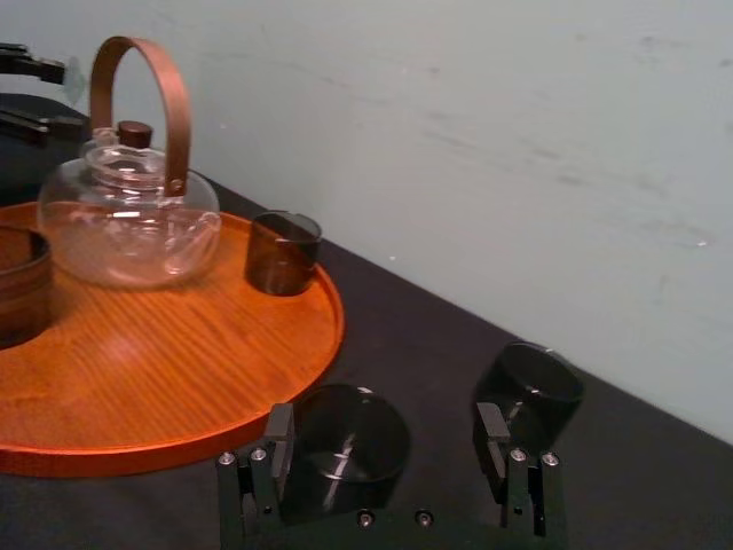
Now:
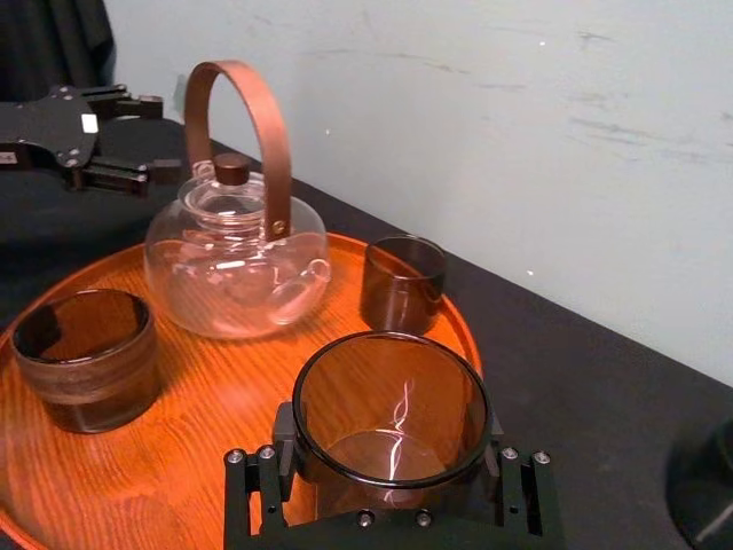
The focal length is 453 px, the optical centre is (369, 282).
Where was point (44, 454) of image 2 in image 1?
out of view
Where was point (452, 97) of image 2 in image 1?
[334, 106]
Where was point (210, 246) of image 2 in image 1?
[108, 197]
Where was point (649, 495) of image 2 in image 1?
[461, 405]
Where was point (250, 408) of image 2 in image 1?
[141, 340]
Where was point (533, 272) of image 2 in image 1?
[394, 257]
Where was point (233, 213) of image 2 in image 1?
[132, 171]
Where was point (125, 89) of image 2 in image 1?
[26, 50]
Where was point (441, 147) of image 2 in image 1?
[323, 147]
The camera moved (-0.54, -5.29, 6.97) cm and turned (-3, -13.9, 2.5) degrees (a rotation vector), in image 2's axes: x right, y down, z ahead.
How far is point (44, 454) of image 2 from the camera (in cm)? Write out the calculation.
In image 1: out of view, so can't triangulate
Estimated depth ≈ 25.1 cm
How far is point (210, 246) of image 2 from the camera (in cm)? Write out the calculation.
In image 1: (108, 197)
Lens distortion: small
With the camera's turn undone = (108, 197) rotated by (3, 13.9, -2.5) degrees = (233, 190)
Shift in y = 190 - 246 = -56 px
Pixels from centre = 190 - 282 = -92 px
Depth = (focal length · move down - pixels from centre · move ahead) / shift = (453 · (-5.29) - (-92) · 6.97) / (-56) = (-2396.37 - (-641.24)) / (-56) = -1755.13 / (-56) = 31.3 cm
